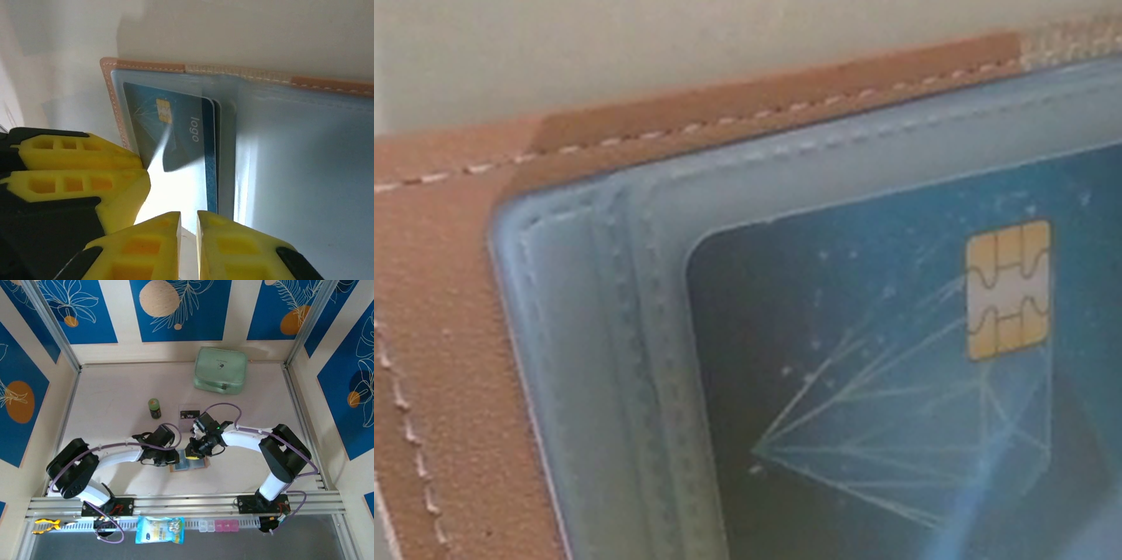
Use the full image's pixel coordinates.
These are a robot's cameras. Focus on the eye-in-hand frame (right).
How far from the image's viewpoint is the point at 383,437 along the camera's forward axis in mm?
74

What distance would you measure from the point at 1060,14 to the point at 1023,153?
1.7 cm

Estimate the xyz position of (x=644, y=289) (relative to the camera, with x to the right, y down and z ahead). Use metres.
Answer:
(-0.008, 0.001, 0.075)

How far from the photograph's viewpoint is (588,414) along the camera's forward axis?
0.248 ft

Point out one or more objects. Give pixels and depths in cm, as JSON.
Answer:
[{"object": "card holder", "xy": [425, 484], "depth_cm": 7.6}, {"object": "blue card", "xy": [971, 484], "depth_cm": 8.9}]

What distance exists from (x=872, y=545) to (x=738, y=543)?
13 millimetres

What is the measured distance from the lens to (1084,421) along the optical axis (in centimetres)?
9.2

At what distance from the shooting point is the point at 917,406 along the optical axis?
3.32 inches

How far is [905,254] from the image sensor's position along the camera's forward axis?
8.1 centimetres

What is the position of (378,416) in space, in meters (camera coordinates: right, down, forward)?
(-0.027, 0.010, 0.073)

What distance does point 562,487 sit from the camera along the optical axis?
0.253ft

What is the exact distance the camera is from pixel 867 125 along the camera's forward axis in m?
0.08

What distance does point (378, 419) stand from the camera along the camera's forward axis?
7.3 cm

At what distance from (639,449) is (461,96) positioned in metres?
0.03
